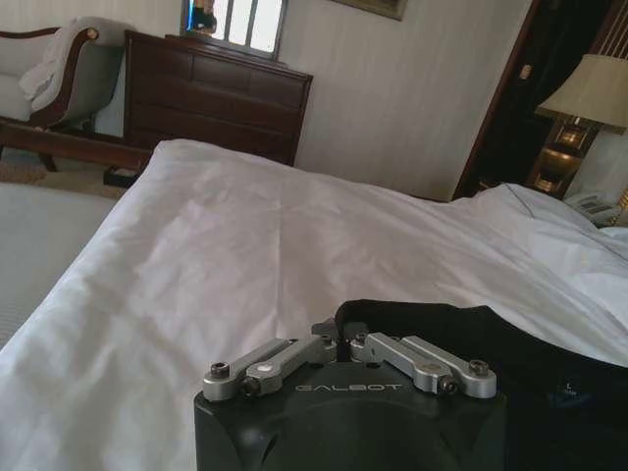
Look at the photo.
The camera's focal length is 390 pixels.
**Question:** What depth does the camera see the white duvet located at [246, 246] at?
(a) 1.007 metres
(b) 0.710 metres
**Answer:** (b)

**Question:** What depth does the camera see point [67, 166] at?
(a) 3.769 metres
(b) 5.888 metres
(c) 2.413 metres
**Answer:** (c)

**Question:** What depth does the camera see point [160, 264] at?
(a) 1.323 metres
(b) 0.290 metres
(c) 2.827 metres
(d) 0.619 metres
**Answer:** (d)

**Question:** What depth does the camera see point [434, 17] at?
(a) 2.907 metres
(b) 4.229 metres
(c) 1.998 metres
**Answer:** (a)

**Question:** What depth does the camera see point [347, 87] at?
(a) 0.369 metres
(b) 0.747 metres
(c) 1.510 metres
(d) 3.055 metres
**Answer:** (d)

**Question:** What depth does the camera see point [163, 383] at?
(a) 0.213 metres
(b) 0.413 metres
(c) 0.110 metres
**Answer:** (b)

